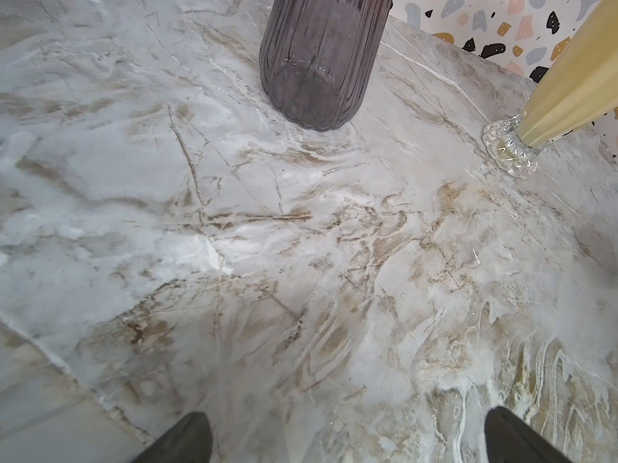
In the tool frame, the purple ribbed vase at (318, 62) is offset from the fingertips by 2.3 cm to the left, 11.7 cm up and 21.0 cm forward.
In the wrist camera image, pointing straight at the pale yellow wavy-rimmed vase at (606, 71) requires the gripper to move up.
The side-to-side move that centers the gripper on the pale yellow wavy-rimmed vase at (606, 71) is 25.3 cm to the right.
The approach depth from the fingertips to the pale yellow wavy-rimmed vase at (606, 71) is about 26.4 cm.
